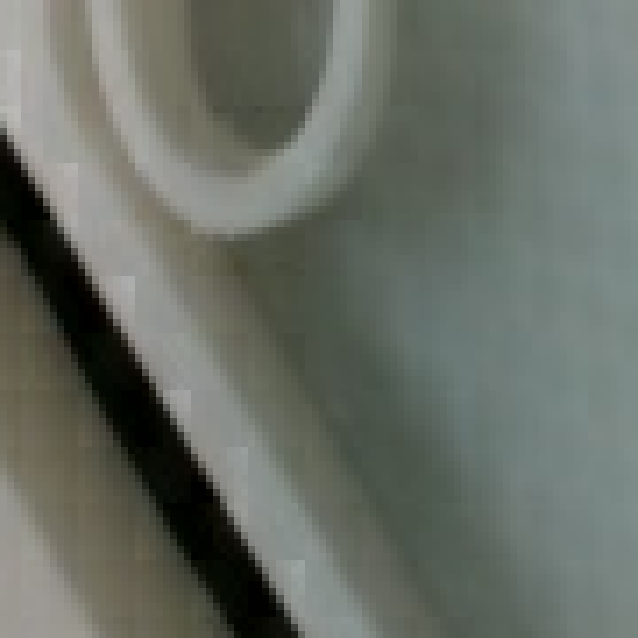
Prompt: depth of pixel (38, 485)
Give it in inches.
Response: 5.8 inches

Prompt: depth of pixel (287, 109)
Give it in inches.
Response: 6.3 inches

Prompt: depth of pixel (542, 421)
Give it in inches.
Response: 6.1 inches

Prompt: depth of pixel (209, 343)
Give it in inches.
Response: 5.4 inches

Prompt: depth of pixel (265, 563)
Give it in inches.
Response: 5.4 inches

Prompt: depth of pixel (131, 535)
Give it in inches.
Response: 6.2 inches

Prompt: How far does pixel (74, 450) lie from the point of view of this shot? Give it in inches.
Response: 6.2 inches

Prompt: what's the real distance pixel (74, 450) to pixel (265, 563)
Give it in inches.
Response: 1.3 inches

